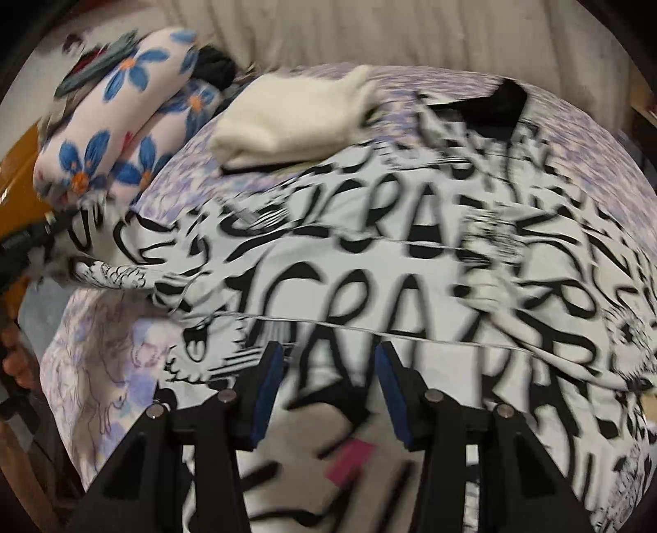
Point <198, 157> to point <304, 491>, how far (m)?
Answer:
Somewhere around 0.638 metres.
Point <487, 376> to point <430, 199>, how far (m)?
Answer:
Somewhere around 0.195 metres.
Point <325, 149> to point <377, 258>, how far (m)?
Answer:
Somewhere around 0.199 metres.
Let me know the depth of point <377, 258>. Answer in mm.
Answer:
It's 237 millimetres away.
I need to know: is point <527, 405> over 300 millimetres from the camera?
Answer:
no
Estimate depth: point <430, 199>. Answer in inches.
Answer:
It's about 10.2 inches away.
